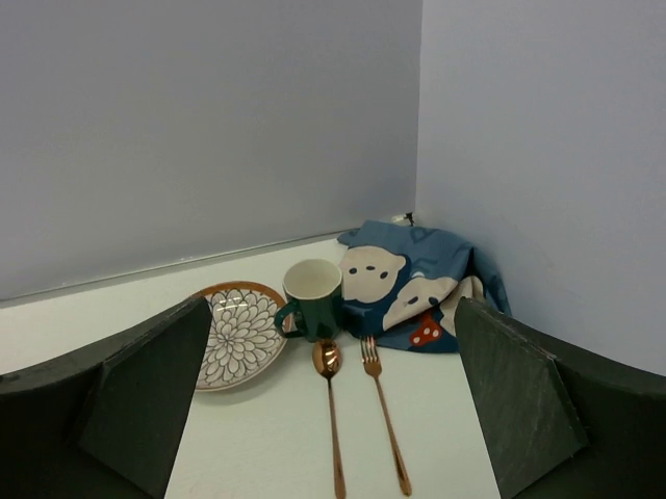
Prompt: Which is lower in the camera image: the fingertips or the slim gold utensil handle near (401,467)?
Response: The slim gold utensil handle near (401,467)

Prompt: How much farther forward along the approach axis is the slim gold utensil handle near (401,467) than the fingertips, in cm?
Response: Approx. 3 centimetres

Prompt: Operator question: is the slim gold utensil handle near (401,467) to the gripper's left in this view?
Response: No

